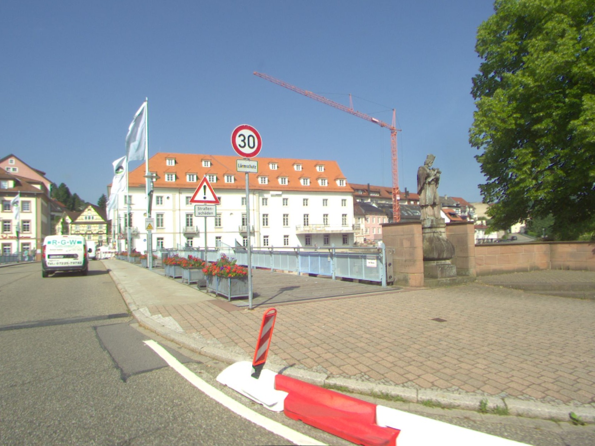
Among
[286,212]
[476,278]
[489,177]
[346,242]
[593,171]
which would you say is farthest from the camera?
[346,242]

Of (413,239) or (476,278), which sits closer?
(413,239)

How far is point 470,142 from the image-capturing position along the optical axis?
14.2 metres

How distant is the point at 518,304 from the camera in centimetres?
749

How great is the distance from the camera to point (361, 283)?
10.3m

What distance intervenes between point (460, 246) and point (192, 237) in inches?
2199

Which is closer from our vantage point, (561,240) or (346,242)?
(561,240)

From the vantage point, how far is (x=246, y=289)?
7.75 metres

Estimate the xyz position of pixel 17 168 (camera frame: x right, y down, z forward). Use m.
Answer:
(-49.98, -9.41, 64.87)

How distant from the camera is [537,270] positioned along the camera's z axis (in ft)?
41.3

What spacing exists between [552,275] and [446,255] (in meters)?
4.01

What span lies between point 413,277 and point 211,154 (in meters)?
62.8

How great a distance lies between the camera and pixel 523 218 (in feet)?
55.4

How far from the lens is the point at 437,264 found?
9.68m

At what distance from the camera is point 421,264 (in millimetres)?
9204

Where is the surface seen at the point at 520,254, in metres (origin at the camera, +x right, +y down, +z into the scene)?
(7.46, 1.00, 12.27)

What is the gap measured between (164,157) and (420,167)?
60660 millimetres

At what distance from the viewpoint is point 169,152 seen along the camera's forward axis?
65.4 meters

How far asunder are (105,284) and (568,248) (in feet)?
52.0

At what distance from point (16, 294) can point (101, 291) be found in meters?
2.22

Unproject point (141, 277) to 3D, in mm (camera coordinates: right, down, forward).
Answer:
(-5815, 1957, 13507)

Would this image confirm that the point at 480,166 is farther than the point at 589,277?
Yes

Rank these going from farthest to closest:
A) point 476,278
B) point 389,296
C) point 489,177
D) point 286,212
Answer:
point 286,212, point 489,177, point 476,278, point 389,296
